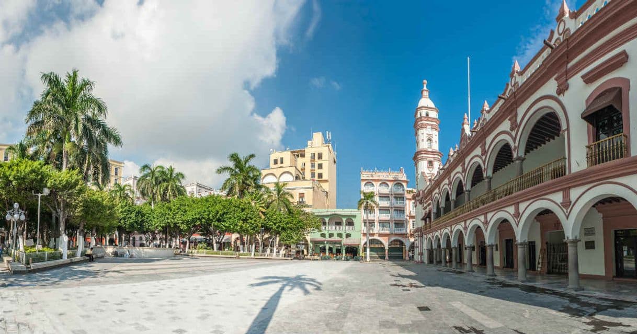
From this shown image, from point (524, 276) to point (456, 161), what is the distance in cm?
1359

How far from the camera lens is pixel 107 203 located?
3678cm

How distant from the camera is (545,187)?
16922 mm

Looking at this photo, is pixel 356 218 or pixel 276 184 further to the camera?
pixel 356 218

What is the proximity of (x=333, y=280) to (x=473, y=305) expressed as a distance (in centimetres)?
956

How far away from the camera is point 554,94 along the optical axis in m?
16.5

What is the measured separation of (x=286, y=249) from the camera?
63.2m

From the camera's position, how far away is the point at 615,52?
13.1m

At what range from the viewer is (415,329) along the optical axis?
912cm

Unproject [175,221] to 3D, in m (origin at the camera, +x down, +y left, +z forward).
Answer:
(6.38, 16.57, 47.62)

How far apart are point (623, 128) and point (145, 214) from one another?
1981 inches

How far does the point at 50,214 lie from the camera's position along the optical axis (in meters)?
34.5

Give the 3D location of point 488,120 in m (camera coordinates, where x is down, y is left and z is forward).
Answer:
(-2.67, -9.76, 23.50)

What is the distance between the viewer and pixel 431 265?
40750mm

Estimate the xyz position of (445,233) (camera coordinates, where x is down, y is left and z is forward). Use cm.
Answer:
(591, -1134, 3647)

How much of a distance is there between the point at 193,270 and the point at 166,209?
1076 inches

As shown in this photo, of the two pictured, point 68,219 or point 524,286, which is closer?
point 524,286

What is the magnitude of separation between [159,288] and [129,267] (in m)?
11.3

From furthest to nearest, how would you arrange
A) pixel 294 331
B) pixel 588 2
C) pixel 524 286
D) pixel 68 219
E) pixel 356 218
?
pixel 356 218 → pixel 68 219 → pixel 524 286 → pixel 588 2 → pixel 294 331

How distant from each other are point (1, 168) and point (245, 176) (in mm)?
28000

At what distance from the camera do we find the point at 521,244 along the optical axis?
63.4 feet

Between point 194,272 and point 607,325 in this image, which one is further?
point 194,272

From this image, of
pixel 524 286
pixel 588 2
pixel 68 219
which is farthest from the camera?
pixel 68 219
